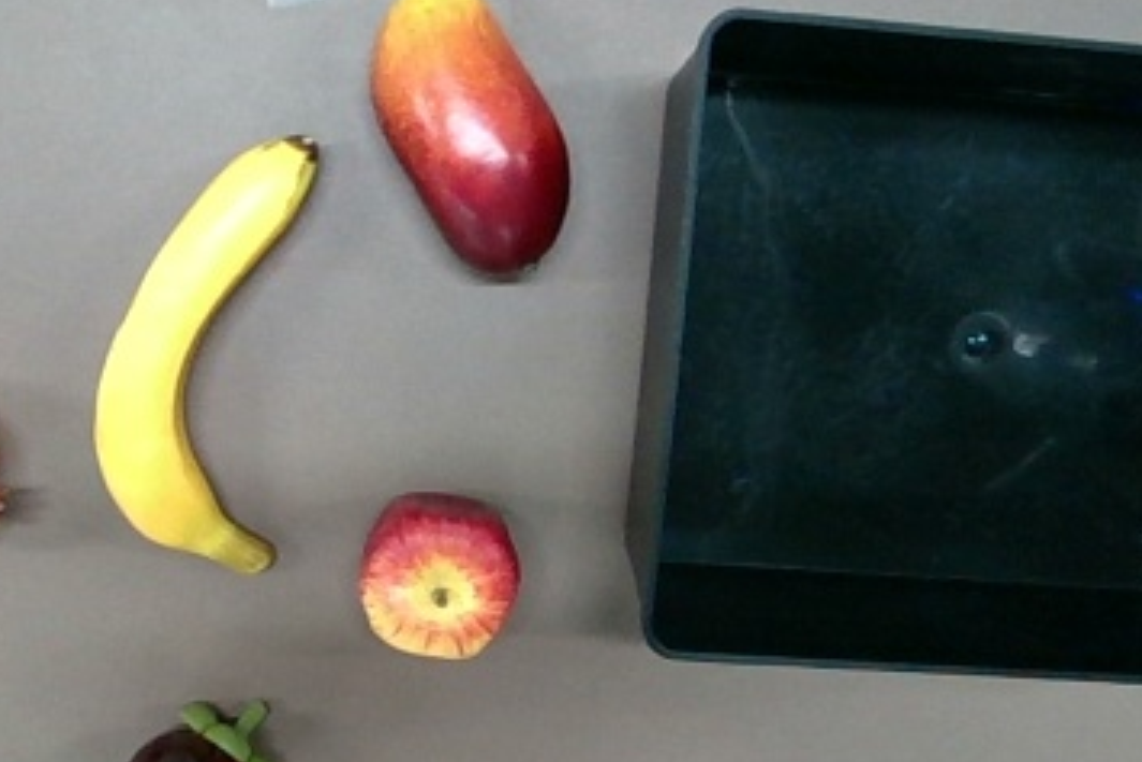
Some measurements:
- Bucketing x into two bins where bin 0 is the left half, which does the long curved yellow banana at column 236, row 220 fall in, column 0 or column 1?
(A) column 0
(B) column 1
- A
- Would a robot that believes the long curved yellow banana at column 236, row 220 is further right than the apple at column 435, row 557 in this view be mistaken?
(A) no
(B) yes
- B
